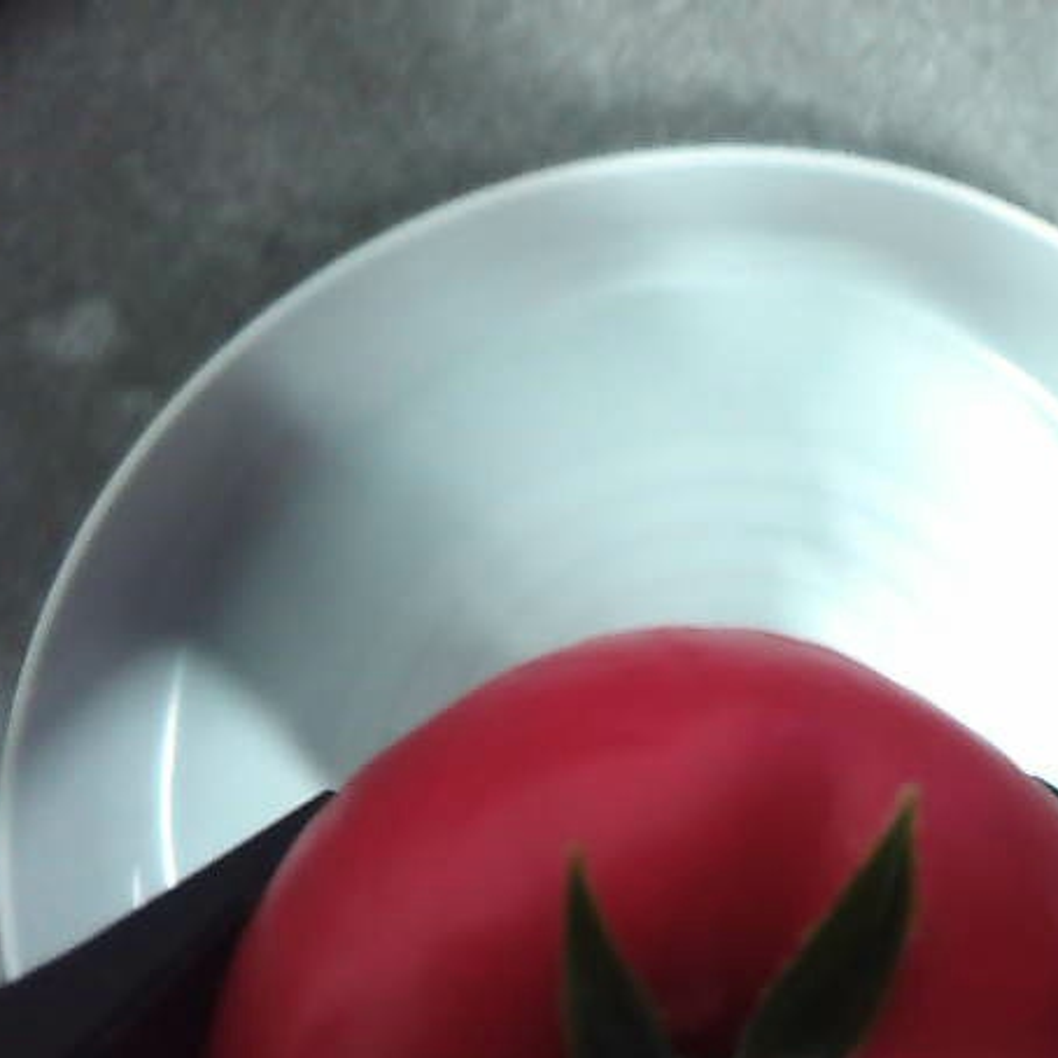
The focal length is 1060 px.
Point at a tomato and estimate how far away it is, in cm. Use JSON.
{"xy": [721, 770], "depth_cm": 7.3}
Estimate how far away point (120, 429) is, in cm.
13.8
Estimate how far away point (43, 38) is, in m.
0.13
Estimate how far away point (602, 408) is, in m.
0.14
